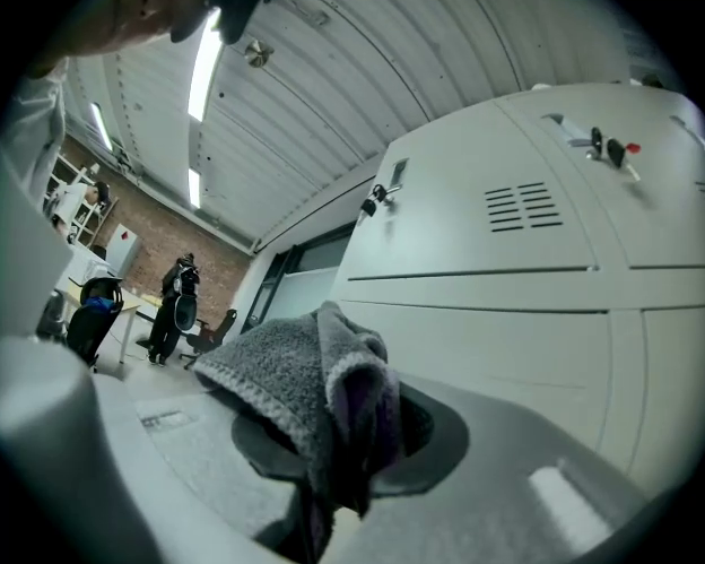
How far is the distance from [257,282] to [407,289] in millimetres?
3761

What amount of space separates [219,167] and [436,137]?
120.99 inches

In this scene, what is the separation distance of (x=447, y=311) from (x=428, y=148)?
31.6 cm

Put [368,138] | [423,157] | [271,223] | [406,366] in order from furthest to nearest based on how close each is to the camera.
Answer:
1. [271,223]
2. [368,138]
3. [423,157]
4. [406,366]

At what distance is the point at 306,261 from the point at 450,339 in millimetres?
2675

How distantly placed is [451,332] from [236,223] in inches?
176.77

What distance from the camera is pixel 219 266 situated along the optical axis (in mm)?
3494

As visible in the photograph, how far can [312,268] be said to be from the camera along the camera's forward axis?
2.349 m

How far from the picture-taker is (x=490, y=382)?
84mm

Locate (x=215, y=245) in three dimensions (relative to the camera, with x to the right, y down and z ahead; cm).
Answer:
(-330.1, -86.5, 343.0)

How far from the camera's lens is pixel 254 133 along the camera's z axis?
1.372 metres

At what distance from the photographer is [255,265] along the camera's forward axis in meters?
3.423

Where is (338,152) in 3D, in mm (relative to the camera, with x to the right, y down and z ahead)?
(-143, -1309, 1475)

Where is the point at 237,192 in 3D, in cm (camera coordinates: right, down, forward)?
(-195.2, -151.7, 239.8)

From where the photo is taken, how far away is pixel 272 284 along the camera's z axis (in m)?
2.863

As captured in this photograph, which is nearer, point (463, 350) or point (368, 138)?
point (463, 350)

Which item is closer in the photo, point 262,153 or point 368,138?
point 368,138

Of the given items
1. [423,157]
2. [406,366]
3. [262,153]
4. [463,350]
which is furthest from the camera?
[262,153]

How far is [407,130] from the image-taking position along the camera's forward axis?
110.9 cm

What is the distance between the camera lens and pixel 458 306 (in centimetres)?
12.4

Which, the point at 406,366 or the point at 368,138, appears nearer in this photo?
the point at 406,366

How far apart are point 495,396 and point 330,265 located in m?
2.024

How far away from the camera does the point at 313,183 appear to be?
6.440 feet
